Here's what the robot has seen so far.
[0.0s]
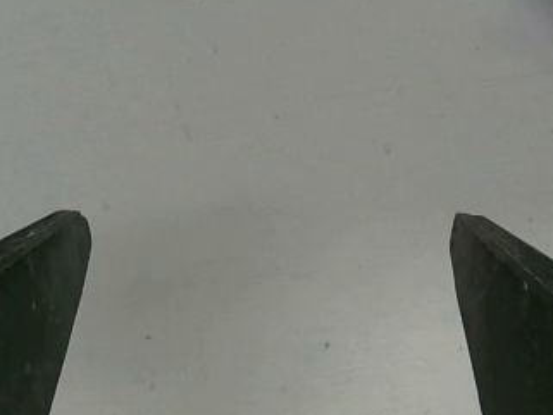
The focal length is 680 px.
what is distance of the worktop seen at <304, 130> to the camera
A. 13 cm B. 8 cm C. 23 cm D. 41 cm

D

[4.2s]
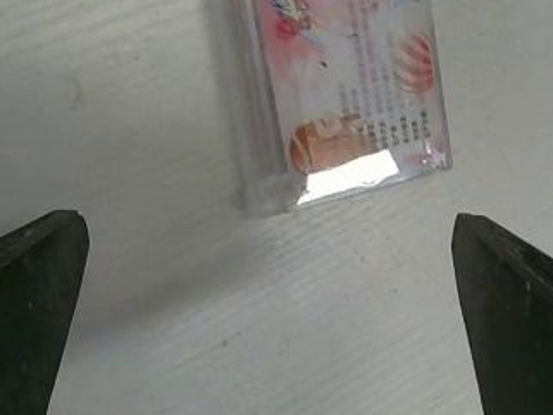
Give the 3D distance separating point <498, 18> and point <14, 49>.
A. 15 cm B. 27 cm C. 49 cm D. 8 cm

A

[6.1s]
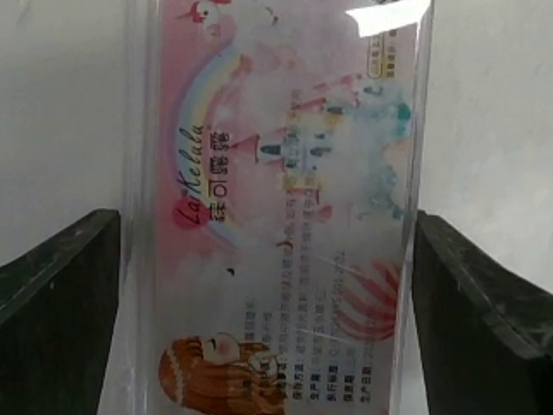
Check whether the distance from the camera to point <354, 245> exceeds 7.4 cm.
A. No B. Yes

B

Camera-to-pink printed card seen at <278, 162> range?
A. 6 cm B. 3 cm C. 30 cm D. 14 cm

D

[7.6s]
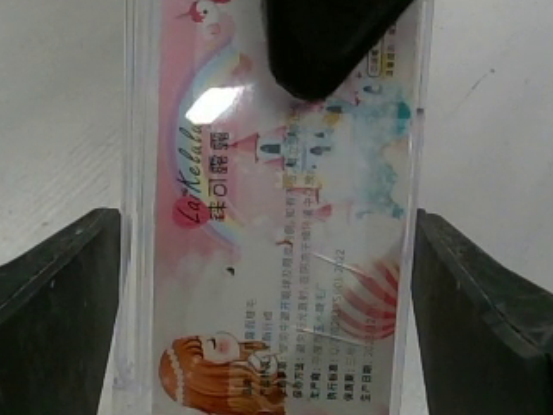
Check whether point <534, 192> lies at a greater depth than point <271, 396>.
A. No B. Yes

B

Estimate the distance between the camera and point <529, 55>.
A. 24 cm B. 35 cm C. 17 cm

B

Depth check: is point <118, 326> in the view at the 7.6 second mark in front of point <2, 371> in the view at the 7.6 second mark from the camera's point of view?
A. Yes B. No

B

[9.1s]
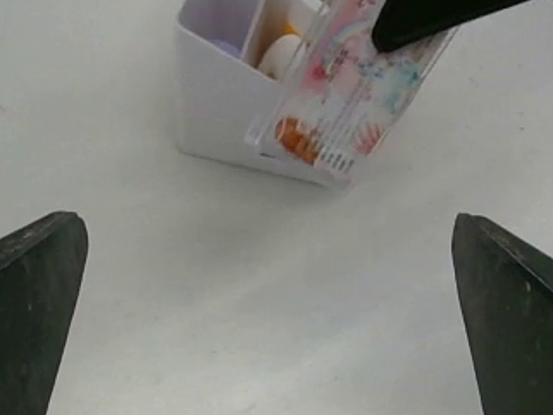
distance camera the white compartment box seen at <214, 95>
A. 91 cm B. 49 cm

B

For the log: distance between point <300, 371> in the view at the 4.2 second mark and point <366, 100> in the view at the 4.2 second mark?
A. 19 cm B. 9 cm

B

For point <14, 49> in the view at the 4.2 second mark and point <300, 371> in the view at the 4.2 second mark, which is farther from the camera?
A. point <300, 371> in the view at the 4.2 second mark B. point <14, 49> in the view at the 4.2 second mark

A

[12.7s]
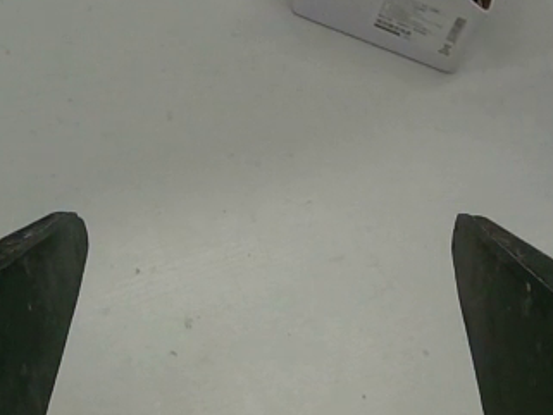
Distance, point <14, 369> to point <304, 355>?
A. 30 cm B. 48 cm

A

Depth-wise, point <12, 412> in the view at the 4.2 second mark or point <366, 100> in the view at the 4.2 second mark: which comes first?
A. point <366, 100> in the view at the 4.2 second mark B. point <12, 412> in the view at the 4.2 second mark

B

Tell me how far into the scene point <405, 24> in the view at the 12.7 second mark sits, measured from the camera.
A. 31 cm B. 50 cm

B

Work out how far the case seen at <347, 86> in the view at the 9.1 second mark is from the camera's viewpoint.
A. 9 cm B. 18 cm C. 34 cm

C

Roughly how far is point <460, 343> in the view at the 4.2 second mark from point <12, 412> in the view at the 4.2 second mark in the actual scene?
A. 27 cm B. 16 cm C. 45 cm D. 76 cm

B

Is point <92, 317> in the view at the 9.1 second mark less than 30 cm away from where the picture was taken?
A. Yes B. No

B

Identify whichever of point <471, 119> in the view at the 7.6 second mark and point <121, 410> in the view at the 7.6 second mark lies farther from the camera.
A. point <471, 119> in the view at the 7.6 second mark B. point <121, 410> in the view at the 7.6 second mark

A

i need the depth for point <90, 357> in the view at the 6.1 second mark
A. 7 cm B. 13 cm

B

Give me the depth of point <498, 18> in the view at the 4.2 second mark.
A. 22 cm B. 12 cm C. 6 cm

A

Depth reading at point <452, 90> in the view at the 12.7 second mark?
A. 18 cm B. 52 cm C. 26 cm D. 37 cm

B

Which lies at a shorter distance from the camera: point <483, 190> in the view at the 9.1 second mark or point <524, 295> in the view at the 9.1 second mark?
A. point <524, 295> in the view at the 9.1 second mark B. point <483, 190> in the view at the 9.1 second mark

A

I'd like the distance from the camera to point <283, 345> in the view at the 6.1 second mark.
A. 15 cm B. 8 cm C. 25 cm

A

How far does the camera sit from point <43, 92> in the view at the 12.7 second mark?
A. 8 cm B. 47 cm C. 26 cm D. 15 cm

B

